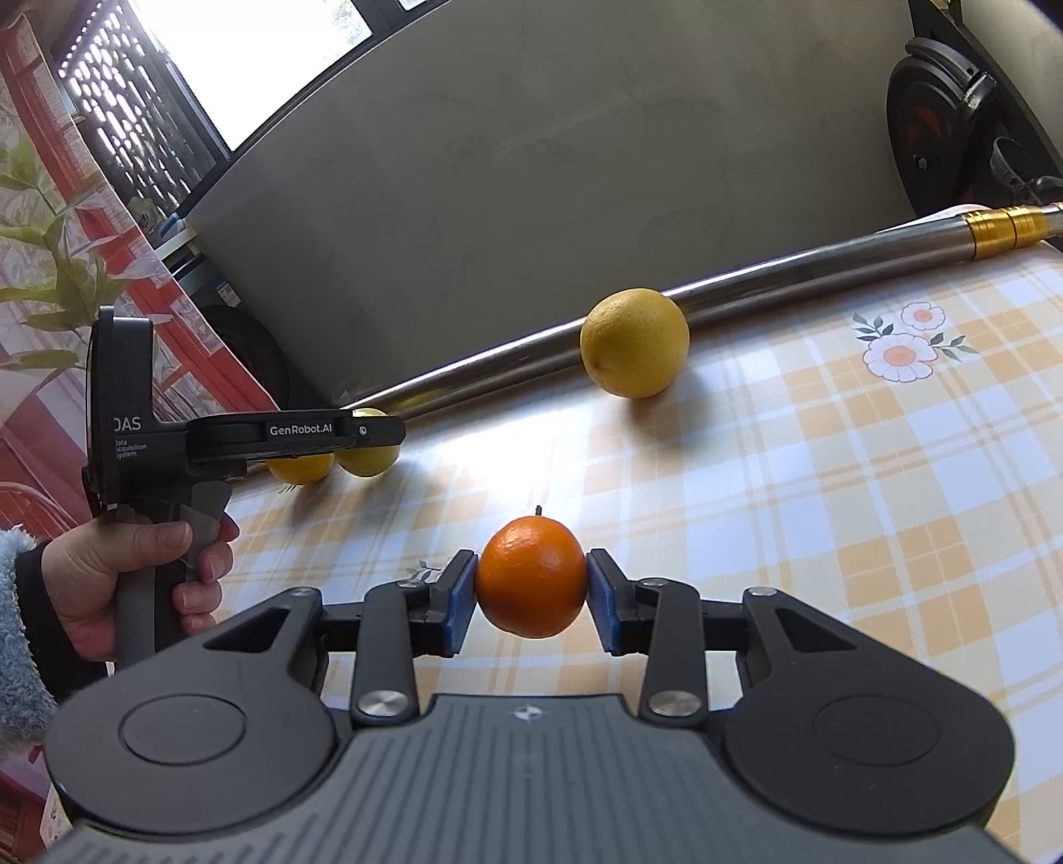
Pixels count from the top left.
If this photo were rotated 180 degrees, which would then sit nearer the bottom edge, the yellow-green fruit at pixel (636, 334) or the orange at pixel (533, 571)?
The yellow-green fruit.
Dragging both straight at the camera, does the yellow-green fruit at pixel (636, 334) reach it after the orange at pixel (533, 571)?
Yes.
